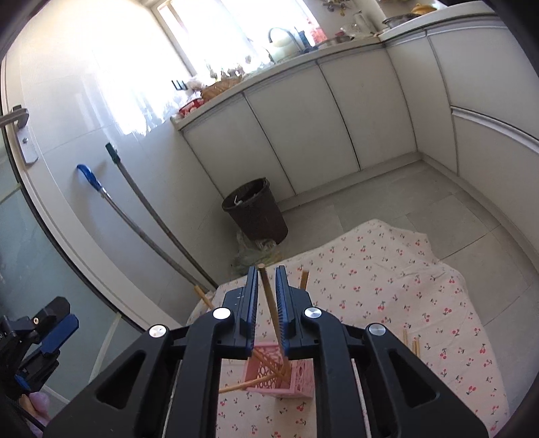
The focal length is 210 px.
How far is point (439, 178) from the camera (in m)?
0.788
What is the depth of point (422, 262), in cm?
31.0
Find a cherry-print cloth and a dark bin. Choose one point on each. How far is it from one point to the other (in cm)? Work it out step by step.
Cherry-print cloth: pixel (380, 273), depth ≈ 35.3 cm
Dark bin: pixel (255, 212), depth ≈ 94.0 cm
Difference across the image ≈ 30.9 cm
Depth difference = 94.0 − 35.3 = 58.7 cm
Straight-line distance = √(difference across the image² + depth difference²) = √(30.9² + 58.7²) = 66.3 cm
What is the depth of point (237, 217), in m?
0.979
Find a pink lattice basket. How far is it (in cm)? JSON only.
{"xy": [302, 379], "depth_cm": 22.4}
